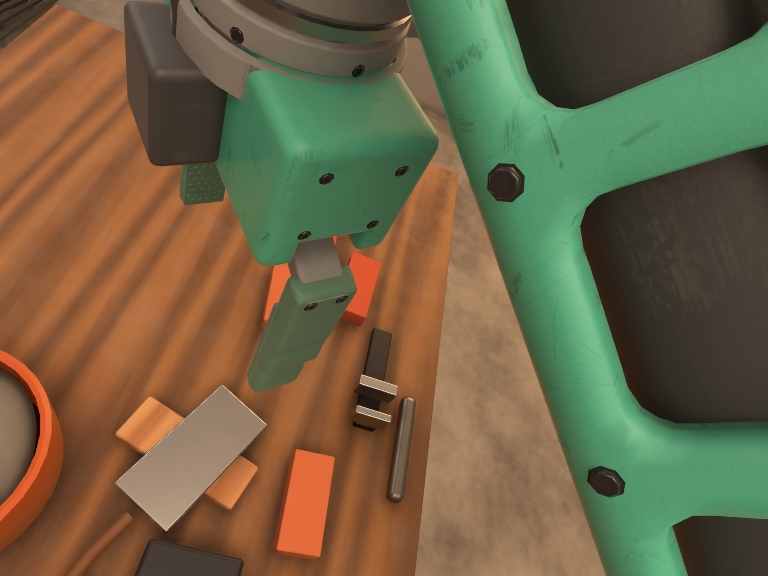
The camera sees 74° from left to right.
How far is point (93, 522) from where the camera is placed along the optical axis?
478 millimetres

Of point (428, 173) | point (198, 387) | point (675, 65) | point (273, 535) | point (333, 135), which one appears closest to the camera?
point (675, 65)

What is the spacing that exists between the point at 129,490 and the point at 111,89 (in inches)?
23.05

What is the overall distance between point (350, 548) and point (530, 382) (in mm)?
1329

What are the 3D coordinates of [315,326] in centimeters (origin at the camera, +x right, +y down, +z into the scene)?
(-2.6, 1.4, 19.1)

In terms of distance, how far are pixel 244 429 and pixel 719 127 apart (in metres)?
0.56

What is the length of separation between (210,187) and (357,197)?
16.0cm

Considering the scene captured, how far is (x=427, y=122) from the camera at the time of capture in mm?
143

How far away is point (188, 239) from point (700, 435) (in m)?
0.68

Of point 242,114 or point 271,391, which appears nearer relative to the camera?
point 242,114

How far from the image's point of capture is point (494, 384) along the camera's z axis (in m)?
1.70

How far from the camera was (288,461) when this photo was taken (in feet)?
1.87

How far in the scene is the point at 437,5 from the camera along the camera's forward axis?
0.245 ft

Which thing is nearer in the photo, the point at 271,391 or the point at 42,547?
the point at 42,547

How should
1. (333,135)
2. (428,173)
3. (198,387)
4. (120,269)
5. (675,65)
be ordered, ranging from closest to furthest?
(675,65)
(333,135)
(198,387)
(120,269)
(428,173)

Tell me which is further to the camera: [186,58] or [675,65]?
[186,58]

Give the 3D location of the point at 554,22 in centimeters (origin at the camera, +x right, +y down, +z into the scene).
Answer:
(2.6, -4.0, 7.7)

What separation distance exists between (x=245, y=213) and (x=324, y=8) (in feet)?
0.20

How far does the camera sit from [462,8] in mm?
72

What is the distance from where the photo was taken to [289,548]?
502 millimetres

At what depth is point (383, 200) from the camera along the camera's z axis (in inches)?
6.07

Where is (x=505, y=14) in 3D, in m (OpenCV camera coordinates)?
(0.018, -0.040, 0.074)

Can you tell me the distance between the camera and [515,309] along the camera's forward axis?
88 mm
